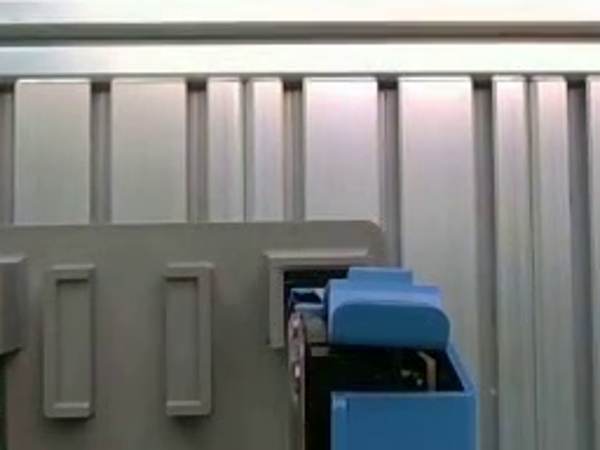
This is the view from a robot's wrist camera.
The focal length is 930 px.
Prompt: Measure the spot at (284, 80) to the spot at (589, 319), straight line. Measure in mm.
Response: ~161 mm

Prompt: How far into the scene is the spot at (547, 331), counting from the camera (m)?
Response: Around 0.382 m.

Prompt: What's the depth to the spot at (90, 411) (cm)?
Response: The spot at (90, 411) sits about 36.1 cm away.

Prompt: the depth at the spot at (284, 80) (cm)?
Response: Estimated at 38.3 cm.

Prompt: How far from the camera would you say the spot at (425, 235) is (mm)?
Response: Approximately 382 mm.

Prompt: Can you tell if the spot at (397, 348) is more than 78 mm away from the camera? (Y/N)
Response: Y

